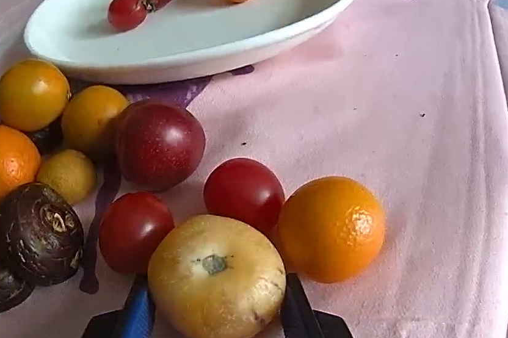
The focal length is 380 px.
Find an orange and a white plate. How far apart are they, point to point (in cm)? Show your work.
Orange: at (333, 223), depth ≈ 11.7 cm
White plate: at (197, 36), depth ≈ 24.2 cm
Difference in the image plane ≈ 12.6 cm
Depth difference = 24.2 - 11.7 = 12.5 cm
Total distance = √(difference in the image plane² + depth difference²) = √(12.6² + 12.5²) = 17.7 cm
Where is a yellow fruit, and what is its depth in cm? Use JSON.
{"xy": [68, 171], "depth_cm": 15.7}
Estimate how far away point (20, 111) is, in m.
0.159
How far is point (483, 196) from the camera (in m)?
0.138
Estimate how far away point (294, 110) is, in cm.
19.0
